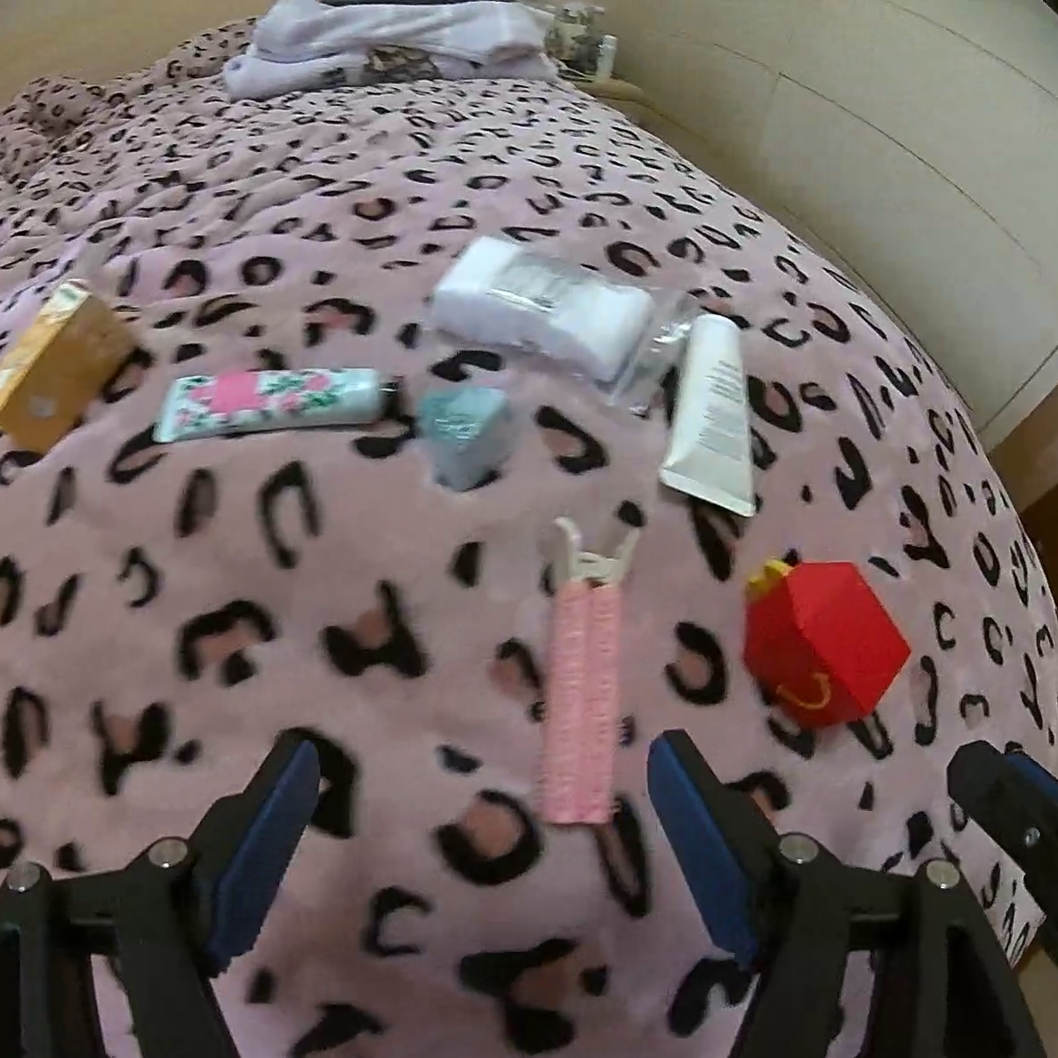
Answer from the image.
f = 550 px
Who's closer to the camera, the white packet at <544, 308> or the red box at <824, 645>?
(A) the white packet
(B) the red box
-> B
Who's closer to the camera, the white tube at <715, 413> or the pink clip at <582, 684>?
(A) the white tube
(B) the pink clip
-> B
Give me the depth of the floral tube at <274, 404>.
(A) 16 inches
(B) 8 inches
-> B
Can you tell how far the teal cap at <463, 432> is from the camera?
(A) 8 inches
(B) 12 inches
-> A
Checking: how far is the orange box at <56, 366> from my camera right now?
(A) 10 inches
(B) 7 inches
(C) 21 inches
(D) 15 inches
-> B
